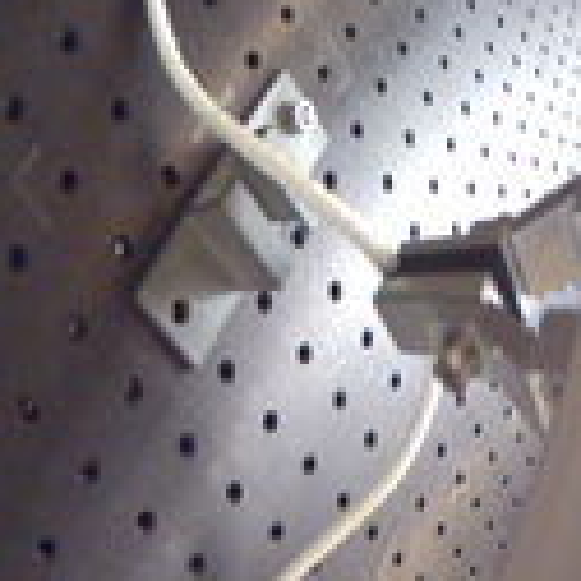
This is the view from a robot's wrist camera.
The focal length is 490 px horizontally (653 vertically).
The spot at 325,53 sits 196 mm from the camera.
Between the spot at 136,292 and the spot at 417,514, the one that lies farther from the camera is the spot at 417,514.
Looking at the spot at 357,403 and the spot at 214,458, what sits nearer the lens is the spot at 214,458.
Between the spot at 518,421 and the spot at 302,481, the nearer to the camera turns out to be the spot at 302,481.
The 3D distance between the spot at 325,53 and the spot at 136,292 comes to 110 mm.
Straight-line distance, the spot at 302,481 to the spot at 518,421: 181 mm.
